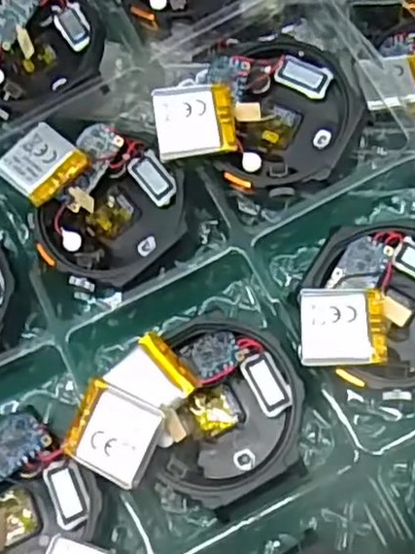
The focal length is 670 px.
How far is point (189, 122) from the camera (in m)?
0.199
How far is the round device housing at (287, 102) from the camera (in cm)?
20.8
